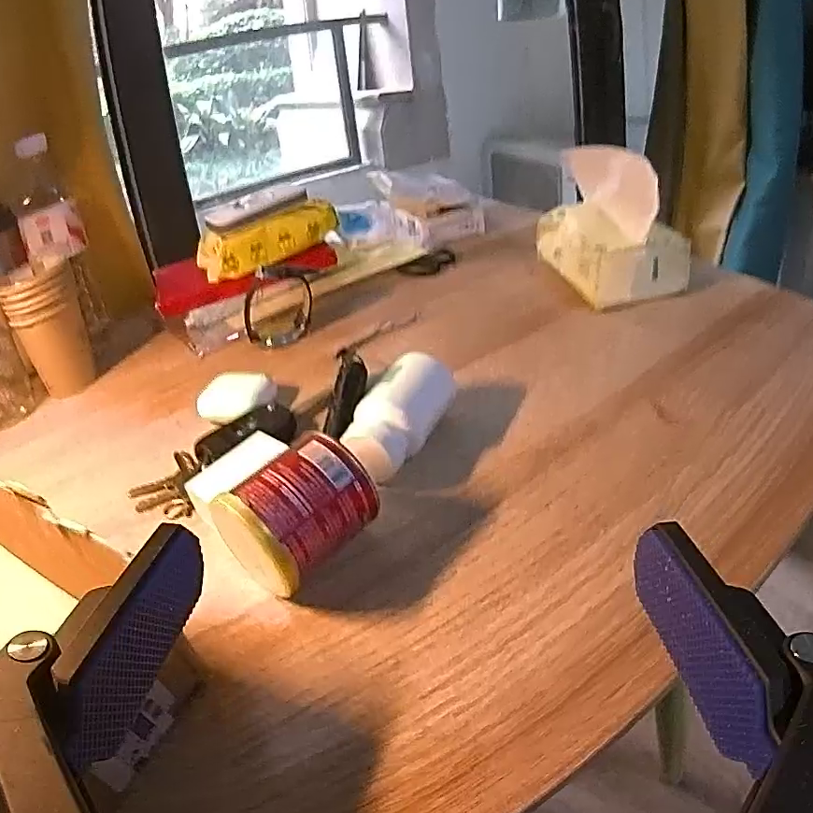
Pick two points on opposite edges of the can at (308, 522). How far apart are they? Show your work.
True size: about 5.0 cm
Edge pixels: (259, 470), (336, 551)
Size in the image = sqrt((336 - 259)^2 + (551 - 470)^2) = 112 px
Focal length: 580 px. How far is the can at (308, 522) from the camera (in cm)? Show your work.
Distance = focal length * true size / size in the image = 580 * 5.0 / 112 = 25.9 cm
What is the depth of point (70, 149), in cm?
45.4
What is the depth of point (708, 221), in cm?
98.8
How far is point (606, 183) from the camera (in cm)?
45.6
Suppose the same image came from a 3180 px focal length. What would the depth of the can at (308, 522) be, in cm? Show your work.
Distance = focal length * true size / size in the image = 3180 * 5.0 / 112 = 142.0 cm
